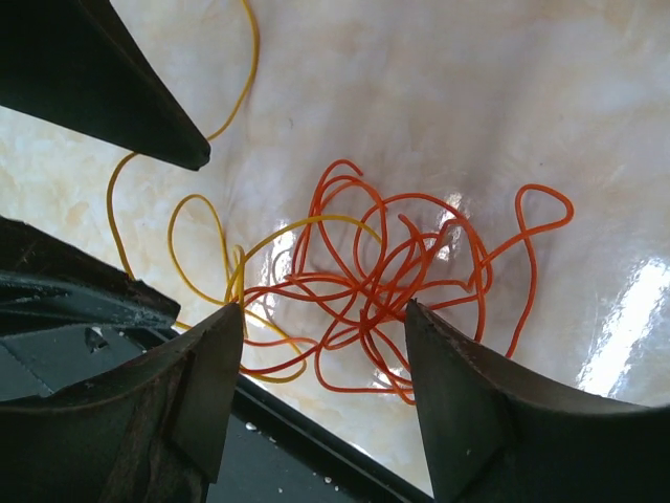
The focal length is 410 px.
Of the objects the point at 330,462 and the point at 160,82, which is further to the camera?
the point at 330,462

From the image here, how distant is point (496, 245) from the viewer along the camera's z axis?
0.157 m

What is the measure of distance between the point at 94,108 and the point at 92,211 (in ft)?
0.425

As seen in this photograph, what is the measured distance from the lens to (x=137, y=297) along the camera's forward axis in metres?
0.118

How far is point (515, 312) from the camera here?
0.155 meters

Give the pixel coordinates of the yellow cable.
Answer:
(223, 246)

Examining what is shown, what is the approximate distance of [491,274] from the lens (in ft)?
0.518

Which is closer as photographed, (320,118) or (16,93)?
(16,93)

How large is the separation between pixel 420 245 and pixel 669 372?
94mm

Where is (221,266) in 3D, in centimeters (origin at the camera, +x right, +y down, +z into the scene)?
(-5.9, 0.6, 21.2)

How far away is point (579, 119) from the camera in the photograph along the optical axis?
5.68 inches

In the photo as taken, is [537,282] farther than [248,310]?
No

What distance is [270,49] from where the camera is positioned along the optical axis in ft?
0.643

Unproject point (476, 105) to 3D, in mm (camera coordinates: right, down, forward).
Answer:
(55, -58, 159)

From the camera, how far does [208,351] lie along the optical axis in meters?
0.103

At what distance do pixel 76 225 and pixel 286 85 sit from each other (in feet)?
0.549

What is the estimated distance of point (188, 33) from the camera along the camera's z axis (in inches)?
8.52

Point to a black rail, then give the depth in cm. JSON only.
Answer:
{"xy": [273, 461], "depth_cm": 19.9}

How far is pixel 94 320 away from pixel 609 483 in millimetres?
131
